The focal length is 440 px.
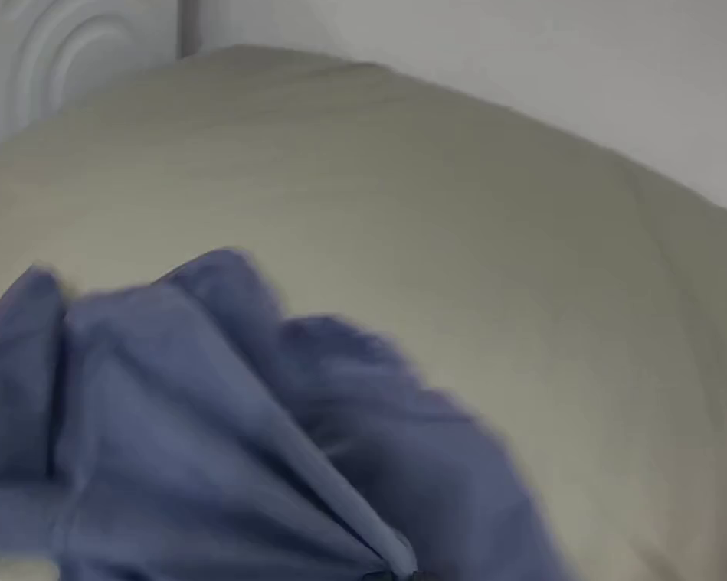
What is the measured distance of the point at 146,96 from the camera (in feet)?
1.87

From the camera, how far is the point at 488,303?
311 mm

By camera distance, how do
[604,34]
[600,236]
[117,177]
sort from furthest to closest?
[604,34] > [600,236] > [117,177]

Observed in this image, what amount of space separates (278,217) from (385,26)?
729mm

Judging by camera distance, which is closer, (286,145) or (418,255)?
(418,255)

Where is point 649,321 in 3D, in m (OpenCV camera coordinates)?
(0.253, 0.017, 0.334)

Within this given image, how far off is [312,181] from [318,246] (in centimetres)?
10.4

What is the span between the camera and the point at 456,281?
0.32m

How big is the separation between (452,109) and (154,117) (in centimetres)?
44.6

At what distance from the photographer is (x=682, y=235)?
511 millimetres

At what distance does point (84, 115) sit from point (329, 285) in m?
0.49

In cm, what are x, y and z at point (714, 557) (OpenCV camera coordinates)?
(22.0, 15.5, 17.3)

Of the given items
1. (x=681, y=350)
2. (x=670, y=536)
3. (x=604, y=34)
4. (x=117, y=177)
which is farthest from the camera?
(x=604, y=34)

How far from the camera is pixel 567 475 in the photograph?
0.21 meters

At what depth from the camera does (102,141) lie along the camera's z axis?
1.467 ft

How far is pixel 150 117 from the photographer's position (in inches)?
19.88

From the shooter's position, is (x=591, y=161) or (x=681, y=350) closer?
(x=681, y=350)

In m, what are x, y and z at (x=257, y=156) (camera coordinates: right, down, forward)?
(-0.108, -0.140, 0.435)

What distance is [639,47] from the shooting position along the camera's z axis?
0.69m

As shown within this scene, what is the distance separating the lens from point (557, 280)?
35.1cm

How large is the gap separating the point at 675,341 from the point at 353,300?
0.29 m

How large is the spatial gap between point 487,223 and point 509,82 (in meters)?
0.61

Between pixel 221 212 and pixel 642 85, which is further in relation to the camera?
pixel 642 85
